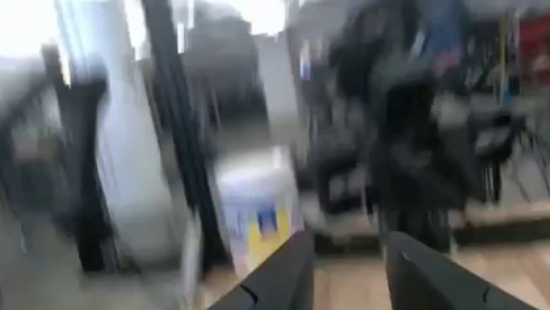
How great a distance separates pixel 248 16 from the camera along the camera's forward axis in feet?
13.84

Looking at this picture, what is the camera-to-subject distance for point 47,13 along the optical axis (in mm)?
3240

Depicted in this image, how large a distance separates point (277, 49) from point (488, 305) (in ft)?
14.22

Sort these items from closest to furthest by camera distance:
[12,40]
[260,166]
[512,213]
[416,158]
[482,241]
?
[416,158] < [260,166] < [482,241] < [512,213] < [12,40]

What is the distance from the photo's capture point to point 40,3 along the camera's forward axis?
3.22 metres

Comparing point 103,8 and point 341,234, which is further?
point 103,8

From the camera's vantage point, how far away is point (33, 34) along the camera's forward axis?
3224 millimetres

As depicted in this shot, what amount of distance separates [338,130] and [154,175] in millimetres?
3133

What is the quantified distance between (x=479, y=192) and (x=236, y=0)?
419.1cm

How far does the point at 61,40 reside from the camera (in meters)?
3.26

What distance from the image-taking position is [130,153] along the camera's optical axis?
10.691 feet

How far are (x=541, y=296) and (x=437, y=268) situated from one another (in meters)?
0.52

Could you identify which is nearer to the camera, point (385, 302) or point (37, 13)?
point (385, 302)

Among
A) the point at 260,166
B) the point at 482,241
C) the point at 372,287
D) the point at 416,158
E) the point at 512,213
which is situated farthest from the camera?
the point at 512,213

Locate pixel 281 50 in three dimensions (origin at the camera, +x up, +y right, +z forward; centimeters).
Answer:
(101.5, 7.9, 427.1)

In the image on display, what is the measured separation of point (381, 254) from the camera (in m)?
0.66

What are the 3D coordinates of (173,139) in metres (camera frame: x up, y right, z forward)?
(0.022, -0.150, 0.672)

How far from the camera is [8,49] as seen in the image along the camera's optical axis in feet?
10.39

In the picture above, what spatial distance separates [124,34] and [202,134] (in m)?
2.95

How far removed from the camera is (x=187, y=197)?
69.7 centimetres

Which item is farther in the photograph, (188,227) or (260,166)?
(188,227)

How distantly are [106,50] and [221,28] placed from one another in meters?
1.28

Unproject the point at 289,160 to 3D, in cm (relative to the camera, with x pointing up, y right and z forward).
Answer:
(-0.8, 2.0, 54.9)
